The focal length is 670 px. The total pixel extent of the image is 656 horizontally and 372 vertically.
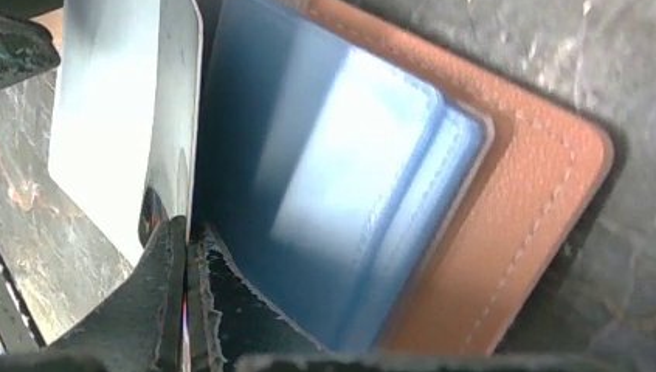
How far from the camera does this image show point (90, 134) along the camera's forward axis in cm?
18.8

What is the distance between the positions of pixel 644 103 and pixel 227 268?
65 millimetres

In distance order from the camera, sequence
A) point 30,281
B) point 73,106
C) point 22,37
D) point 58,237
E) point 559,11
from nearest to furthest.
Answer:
point 559,11 < point 22,37 < point 73,106 < point 58,237 < point 30,281

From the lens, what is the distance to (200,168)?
0.497 feet

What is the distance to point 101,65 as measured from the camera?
18.0 centimetres

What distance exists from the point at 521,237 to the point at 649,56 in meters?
0.031

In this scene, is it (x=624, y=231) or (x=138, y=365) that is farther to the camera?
(x=624, y=231)

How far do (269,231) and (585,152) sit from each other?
0.062m

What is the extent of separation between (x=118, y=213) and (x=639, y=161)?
0.434 feet

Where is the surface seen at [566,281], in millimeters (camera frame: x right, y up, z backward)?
(36, -14, -112)

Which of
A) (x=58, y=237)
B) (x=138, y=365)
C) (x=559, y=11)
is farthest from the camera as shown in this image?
(x=58, y=237)

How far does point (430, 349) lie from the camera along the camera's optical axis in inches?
4.97

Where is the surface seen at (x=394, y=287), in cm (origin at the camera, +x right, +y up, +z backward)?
(1.1, -1.8, -12.2)

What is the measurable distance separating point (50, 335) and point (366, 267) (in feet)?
0.666

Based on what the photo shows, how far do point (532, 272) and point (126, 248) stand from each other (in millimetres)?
114

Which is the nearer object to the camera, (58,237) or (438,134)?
(438,134)

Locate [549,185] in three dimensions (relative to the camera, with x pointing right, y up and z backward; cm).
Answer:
(3.2, 0.0, -10.8)

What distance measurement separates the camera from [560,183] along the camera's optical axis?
107 millimetres

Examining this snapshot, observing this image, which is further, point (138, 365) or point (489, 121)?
point (489, 121)

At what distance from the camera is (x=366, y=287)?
4.93 inches

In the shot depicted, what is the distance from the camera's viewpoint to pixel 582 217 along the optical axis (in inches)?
4.28

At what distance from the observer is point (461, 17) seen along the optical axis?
115 millimetres

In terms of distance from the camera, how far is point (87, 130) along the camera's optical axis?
19.0 cm
